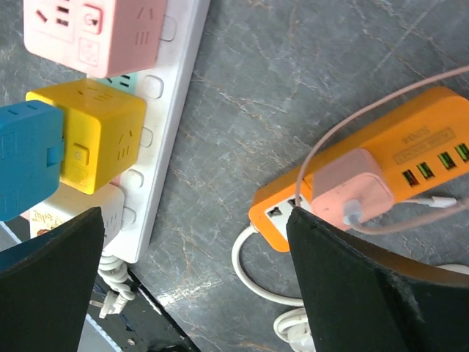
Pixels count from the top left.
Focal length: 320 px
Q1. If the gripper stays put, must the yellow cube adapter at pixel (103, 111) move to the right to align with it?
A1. yes

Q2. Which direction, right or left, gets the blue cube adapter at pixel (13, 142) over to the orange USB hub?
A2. right

